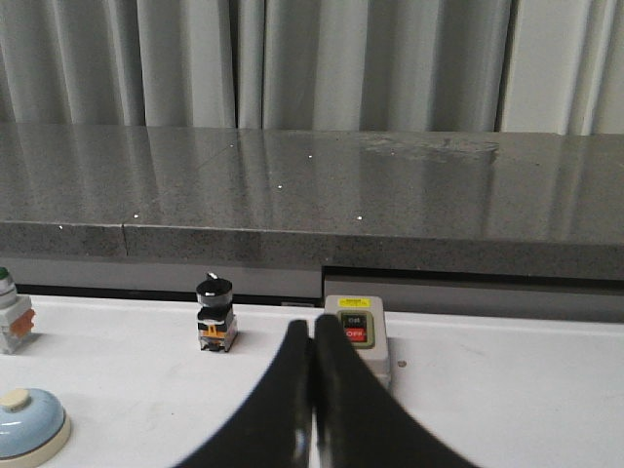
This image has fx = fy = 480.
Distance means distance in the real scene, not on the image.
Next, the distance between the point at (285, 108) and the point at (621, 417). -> 89.0 centimeters
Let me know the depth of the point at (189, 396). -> 42.2 centimeters
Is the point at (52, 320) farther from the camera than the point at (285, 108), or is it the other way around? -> the point at (285, 108)
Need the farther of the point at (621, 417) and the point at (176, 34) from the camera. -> the point at (176, 34)
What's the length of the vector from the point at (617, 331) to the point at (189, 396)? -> 43.8 centimeters
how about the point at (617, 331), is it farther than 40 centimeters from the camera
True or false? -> true
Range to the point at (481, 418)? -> 39.5 centimeters
